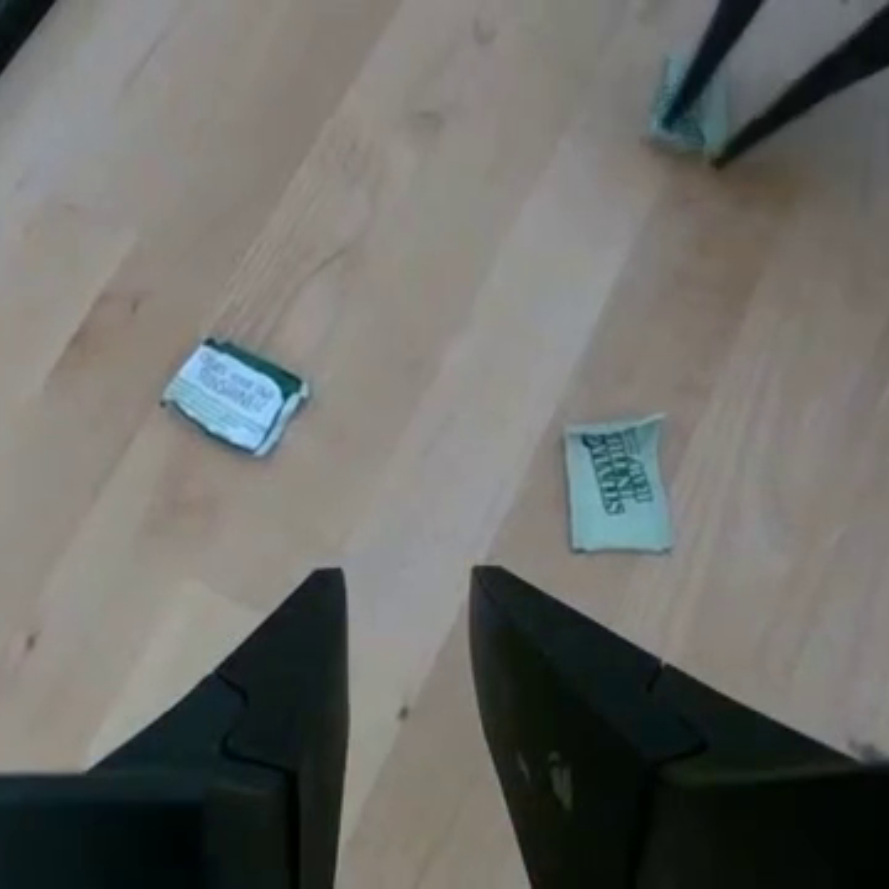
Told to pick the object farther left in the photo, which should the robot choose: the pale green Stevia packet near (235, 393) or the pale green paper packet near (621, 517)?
the pale green Stevia packet
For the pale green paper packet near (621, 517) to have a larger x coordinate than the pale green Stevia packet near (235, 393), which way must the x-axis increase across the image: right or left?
right
